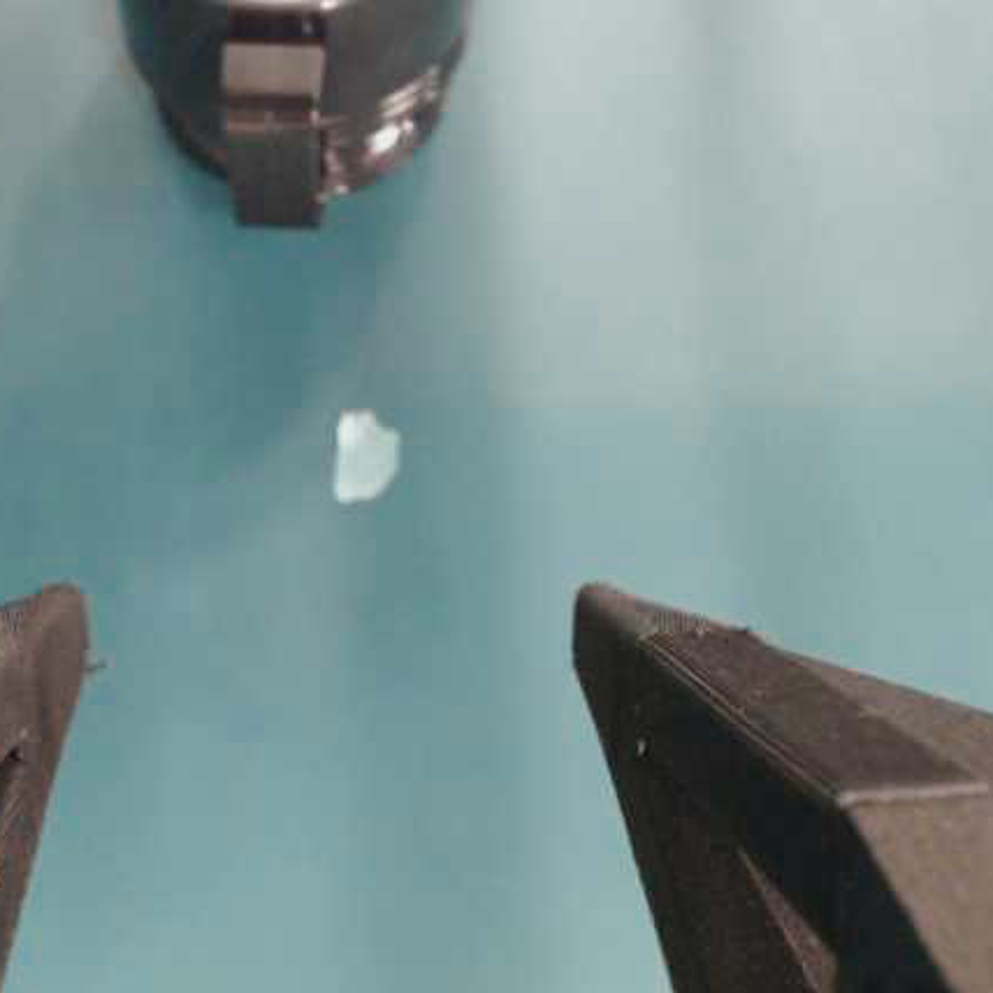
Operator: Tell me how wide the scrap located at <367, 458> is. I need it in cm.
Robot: 1.3 cm
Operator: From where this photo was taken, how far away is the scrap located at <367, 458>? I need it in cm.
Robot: 28.9 cm
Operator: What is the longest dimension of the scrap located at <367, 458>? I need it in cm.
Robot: 1.9 cm
